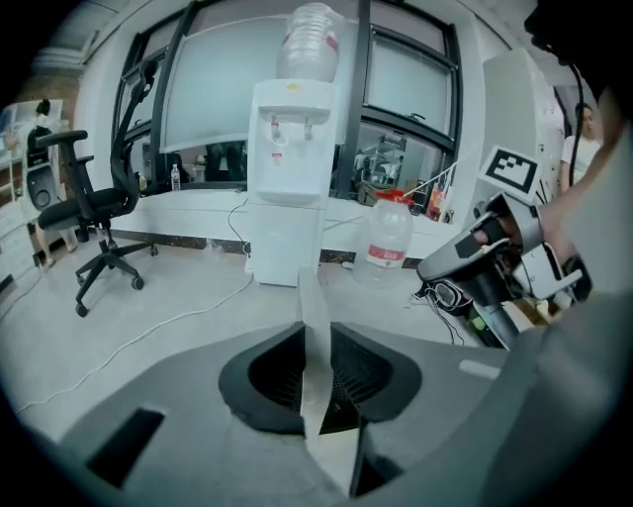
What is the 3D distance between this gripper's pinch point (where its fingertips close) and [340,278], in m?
0.752

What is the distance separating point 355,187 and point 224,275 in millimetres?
1047

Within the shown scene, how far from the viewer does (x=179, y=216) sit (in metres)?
0.811

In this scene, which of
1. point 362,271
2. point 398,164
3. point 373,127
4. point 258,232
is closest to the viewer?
point 258,232

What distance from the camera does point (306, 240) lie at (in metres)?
0.596

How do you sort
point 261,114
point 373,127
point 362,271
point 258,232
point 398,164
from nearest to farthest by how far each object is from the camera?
1. point 261,114
2. point 258,232
3. point 362,271
4. point 373,127
5. point 398,164

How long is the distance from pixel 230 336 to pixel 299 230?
1.553ft

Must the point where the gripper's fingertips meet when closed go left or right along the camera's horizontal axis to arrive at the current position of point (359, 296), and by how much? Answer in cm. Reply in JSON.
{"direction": "right", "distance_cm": 21.2}

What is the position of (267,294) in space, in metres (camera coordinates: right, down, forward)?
(-0.228, 0.211, 0.665)

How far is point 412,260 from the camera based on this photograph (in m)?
0.994

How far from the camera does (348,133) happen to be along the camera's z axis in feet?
2.848

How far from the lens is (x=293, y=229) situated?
0.575m

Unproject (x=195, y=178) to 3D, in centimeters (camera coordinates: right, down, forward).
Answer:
(-111.2, -65.4, 107.6)

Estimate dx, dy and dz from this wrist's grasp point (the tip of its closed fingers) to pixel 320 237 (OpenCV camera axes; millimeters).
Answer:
(11, -104, 484)

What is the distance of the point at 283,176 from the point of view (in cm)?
50.3

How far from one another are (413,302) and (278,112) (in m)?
1.030

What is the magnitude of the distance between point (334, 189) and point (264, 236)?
712 mm

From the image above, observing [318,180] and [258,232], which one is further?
[258,232]

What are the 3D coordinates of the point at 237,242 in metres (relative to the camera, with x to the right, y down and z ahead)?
(-0.507, -0.049, 0.902)

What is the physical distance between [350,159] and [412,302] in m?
0.992

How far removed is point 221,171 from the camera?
3.457ft

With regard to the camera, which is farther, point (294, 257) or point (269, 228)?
point (294, 257)

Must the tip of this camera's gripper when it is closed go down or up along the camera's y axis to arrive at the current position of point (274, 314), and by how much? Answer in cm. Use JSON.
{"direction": "down", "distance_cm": 21.2}

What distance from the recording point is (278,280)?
2.271 feet

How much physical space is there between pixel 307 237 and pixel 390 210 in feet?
1.343

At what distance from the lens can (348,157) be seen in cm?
94.2

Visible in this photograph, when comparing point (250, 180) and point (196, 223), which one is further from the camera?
point (196, 223)
